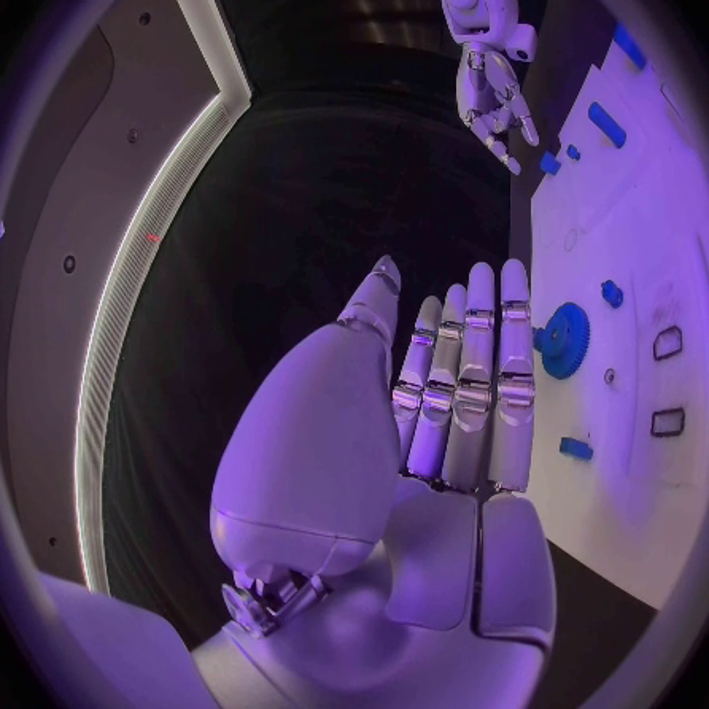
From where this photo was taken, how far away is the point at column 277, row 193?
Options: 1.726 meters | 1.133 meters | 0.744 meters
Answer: 0.744 meters
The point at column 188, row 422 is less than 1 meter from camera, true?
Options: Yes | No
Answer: Yes
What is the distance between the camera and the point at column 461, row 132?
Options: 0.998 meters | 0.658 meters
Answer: 0.658 meters
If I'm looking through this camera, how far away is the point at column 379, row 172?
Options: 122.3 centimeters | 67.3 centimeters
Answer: 67.3 centimeters
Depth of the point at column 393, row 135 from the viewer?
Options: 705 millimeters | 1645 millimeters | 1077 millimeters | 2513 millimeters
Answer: 705 millimeters
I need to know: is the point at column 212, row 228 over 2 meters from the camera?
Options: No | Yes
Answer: No
